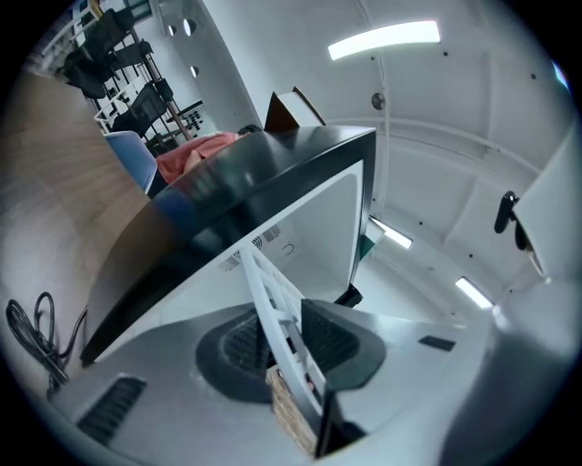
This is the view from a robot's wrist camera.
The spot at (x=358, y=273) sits 298.2 cm from the camera.
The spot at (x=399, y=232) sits 183.8 cm from the camera.
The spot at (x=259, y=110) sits 203.1 cm from the camera.
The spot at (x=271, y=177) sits 7.5 cm from the camera.
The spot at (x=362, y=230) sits 18.0 cm from the camera.
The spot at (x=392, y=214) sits 235.7 cm from the camera.
